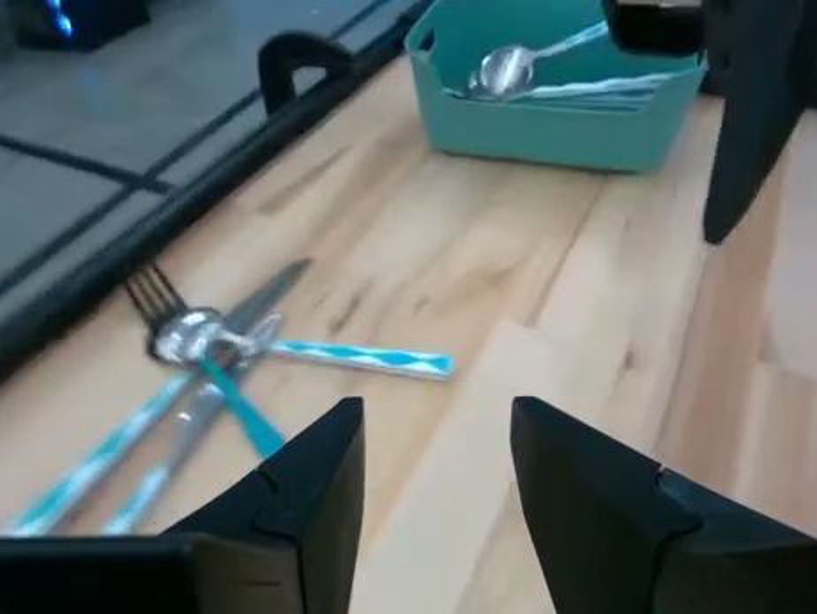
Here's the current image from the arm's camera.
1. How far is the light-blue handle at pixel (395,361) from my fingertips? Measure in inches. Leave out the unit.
7.5
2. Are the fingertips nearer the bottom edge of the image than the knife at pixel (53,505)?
no
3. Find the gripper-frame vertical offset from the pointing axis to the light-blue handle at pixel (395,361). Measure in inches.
2.6 down
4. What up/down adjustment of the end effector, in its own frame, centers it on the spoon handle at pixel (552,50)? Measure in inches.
4.1 up
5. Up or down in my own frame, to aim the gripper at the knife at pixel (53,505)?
down
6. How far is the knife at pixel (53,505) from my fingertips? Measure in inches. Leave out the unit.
8.8
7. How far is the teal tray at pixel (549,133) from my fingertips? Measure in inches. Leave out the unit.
13.5
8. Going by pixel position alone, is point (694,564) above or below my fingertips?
below
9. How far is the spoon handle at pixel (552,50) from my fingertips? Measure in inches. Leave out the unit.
16.2
